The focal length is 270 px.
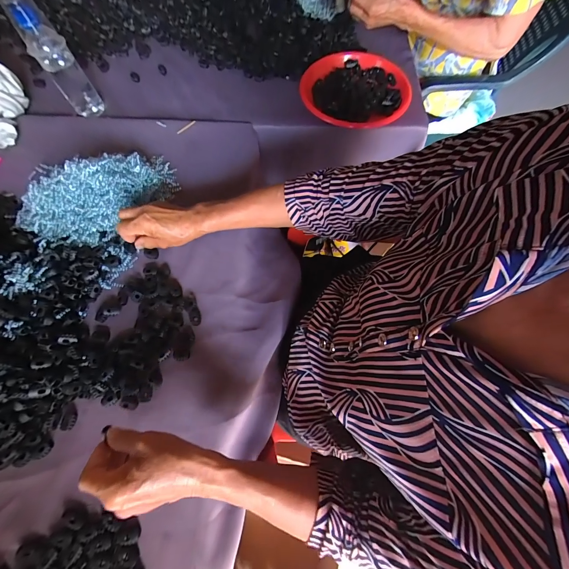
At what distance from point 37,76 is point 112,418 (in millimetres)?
803

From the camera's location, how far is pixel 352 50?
2.093 feet

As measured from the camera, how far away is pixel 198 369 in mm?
397

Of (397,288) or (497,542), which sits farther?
(397,288)

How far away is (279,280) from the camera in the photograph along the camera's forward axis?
49.0 centimetres

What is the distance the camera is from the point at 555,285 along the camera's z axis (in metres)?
0.16

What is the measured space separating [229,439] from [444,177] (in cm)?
40.5

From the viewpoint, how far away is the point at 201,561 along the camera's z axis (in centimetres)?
32.4

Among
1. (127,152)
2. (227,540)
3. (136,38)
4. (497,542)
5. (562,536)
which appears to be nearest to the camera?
(562,536)

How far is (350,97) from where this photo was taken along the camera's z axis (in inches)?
23.65

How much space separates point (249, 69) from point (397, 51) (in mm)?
366

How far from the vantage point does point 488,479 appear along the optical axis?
0.571ft

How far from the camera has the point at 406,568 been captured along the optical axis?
228 millimetres

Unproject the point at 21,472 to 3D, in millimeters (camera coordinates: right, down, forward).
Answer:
(-330, 236, 344)

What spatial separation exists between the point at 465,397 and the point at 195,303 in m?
0.36

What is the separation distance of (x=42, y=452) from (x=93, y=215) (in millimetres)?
340

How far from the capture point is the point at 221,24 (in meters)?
0.71

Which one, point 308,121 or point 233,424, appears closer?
point 233,424

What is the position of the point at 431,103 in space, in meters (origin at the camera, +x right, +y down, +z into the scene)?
(0.385, -0.476, 0.719)

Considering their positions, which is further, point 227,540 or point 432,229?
point 227,540

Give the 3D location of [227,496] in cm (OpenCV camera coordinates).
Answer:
(-5.7, 21.1, 27.2)

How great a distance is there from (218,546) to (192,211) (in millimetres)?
442

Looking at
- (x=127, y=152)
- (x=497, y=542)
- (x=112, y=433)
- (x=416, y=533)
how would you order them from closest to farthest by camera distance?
1. (x=497, y=542)
2. (x=416, y=533)
3. (x=112, y=433)
4. (x=127, y=152)
